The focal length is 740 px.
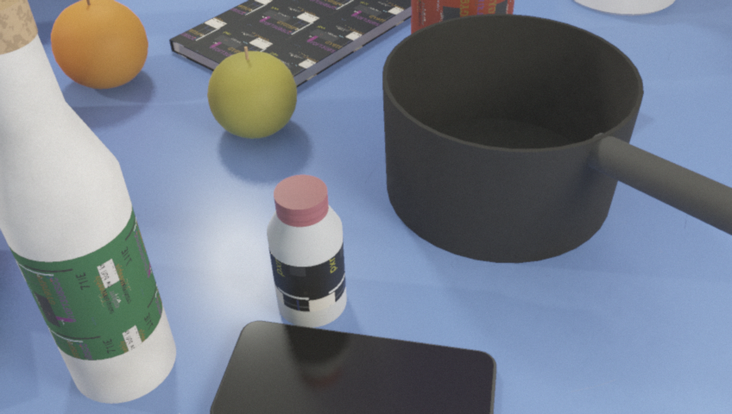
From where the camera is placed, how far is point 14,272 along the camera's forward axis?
0.499 metres

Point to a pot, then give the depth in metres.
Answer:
(520,108), 0.601 metres

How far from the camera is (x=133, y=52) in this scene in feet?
2.086

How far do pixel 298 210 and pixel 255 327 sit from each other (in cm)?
8.9

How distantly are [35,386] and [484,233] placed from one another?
0.937 feet

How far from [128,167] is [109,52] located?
11.0 centimetres

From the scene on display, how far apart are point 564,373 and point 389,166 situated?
0.182 m

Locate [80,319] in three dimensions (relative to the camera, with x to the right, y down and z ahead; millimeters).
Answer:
(-143, 56, 372)

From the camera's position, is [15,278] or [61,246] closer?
[61,246]

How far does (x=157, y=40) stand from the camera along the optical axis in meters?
0.731

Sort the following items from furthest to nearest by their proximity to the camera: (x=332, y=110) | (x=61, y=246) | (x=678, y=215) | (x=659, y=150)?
1. (x=332, y=110)
2. (x=659, y=150)
3. (x=678, y=215)
4. (x=61, y=246)

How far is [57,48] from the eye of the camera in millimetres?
625

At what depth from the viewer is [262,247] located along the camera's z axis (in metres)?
0.512

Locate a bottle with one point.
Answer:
[306,253]

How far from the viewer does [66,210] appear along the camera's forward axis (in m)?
0.330

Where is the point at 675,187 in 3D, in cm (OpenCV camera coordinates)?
(16.4, -1.0, 39.5)

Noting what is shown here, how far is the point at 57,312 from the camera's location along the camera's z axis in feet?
1.215

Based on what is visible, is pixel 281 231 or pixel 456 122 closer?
pixel 281 231

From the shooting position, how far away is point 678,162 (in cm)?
57.1
